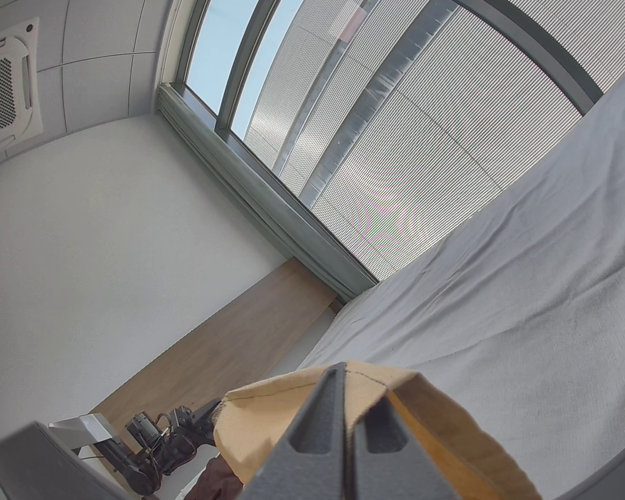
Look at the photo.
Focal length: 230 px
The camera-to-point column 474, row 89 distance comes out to 641 mm.
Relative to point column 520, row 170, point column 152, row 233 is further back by 588 mm.
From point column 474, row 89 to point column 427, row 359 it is 1008 mm.
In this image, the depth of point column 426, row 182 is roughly 938 mm.
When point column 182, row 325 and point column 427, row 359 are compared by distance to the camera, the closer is point column 427, row 359.
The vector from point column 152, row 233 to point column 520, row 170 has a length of 1926 mm.
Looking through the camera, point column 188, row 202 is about 1481 mm away.
